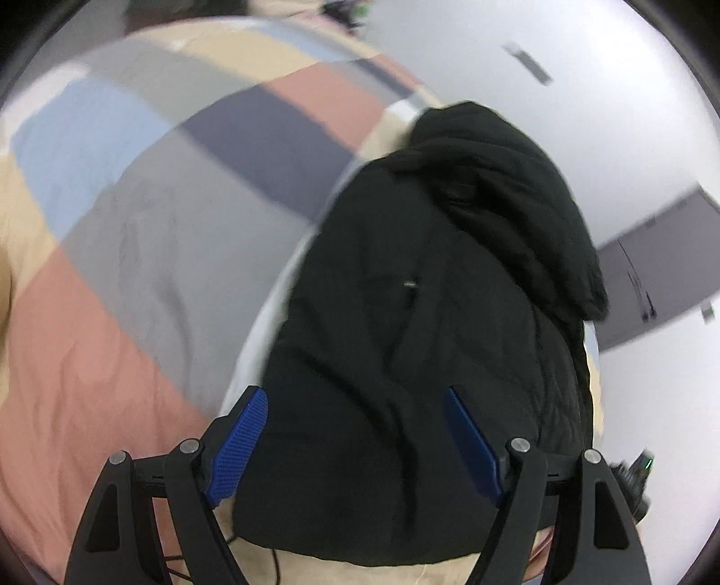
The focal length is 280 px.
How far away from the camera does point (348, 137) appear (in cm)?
32.0

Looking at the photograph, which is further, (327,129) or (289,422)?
(327,129)

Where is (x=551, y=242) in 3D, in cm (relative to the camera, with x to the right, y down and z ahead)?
(25.1, -9.3, 28.4)

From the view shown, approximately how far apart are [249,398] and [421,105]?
80.8 cm

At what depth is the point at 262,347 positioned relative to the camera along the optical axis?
0.175 metres

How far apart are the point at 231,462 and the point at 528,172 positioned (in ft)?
1.232

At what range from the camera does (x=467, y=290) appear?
10.28 inches

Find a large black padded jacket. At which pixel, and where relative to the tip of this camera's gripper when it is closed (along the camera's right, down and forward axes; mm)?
(419,342), offset (47, -14, 72)

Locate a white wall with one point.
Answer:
[608, 113]

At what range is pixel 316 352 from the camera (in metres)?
0.159

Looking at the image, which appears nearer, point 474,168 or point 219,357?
point 219,357

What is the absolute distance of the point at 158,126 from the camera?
0.176 m

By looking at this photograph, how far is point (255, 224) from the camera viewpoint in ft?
0.666

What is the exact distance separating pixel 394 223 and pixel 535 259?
0.218 m

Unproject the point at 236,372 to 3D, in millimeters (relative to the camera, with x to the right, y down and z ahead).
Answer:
(-76, 37, 160)

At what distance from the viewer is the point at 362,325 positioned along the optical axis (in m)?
0.182

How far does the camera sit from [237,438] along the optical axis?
8.2 cm

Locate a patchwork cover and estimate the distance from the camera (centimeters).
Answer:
(135, 252), 14.5 centimeters

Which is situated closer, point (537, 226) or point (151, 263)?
point (151, 263)

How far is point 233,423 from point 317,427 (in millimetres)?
67
